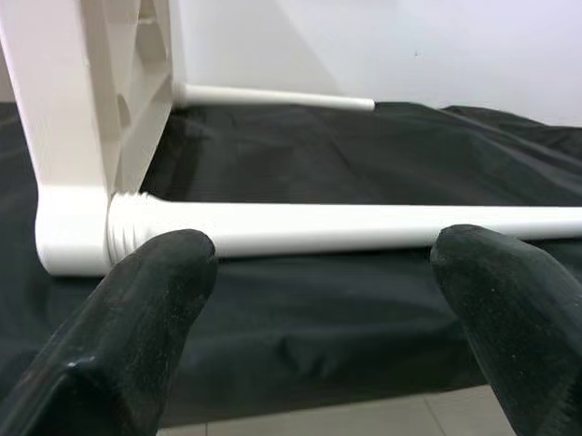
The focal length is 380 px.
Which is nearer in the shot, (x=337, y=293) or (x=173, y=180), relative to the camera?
(x=337, y=293)

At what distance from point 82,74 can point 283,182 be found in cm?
20.0

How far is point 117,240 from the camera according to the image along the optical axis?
8.40 inches

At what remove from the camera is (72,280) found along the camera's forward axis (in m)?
0.203

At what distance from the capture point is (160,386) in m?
0.070

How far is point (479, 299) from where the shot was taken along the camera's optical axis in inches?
3.12

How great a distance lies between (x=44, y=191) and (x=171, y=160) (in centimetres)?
20.8

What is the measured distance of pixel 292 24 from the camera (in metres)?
0.700

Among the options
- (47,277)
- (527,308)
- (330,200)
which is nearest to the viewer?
(527,308)

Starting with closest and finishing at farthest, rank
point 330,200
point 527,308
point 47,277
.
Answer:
point 527,308, point 47,277, point 330,200

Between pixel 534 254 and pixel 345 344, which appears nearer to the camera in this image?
pixel 534 254

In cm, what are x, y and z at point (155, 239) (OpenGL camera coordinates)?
(-3.1, -0.5, -8.7)

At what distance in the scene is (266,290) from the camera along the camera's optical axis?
0.215 m

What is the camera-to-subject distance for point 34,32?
0.182 m

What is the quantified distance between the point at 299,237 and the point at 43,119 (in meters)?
0.156

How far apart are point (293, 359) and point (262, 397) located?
34 millimetres

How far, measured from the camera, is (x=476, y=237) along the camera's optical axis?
85 mm

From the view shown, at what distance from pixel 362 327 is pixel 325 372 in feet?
0.107

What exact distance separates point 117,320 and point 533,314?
6.9cm

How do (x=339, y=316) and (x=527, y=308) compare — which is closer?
(x=527, y=308)

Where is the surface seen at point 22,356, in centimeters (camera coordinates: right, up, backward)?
(-12.2, -6.3, -17.1)

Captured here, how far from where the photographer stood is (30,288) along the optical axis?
19.3 cm

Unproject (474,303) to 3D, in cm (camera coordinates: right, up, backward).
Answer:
(4.0, -1.9, -8.2)
